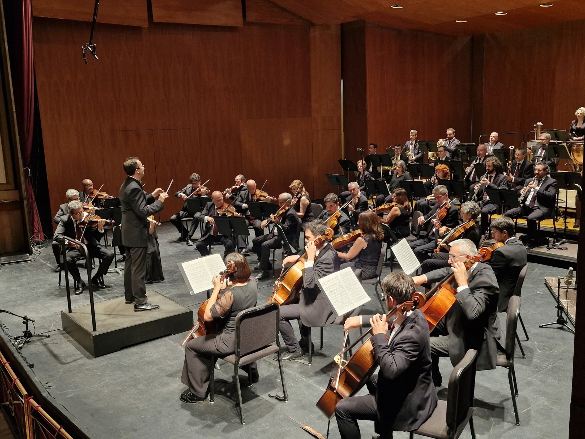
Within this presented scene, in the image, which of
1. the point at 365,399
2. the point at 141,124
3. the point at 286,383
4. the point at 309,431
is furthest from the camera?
the point at 141,124

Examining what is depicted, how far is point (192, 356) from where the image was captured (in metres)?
4.20

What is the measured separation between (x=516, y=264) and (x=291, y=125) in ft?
31.1

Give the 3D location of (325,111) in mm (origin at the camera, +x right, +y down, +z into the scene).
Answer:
(864, -2843, 14156)

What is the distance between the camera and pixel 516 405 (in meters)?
3.91

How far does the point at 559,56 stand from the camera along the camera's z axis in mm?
14273

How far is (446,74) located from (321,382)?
1322 cm

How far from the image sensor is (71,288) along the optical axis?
738cm

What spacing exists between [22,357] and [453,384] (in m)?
4.24

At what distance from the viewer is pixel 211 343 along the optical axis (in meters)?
4.10

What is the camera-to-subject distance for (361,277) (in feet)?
19.4

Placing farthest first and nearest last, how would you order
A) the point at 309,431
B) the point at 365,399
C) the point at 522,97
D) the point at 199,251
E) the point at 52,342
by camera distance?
the point at 522,97
the point at 199,251
the point at 52,342
the point at 309,431
the point at 365,399

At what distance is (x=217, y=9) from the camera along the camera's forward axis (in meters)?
11.8

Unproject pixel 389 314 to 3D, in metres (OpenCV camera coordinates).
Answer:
(0.57, 0.56, 3.13)

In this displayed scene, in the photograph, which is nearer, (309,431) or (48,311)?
(309,431)

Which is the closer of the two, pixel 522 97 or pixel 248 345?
pixel 248 345

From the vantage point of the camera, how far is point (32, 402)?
3.68 meters

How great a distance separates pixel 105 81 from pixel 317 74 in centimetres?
543

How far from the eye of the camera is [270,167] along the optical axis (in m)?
13.4

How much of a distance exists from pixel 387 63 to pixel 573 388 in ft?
44.7

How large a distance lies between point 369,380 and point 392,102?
1204 centimetres

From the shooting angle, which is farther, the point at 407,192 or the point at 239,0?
the point at 239,0

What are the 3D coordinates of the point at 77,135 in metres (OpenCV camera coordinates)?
(-4.28, -1.68, 10.67)
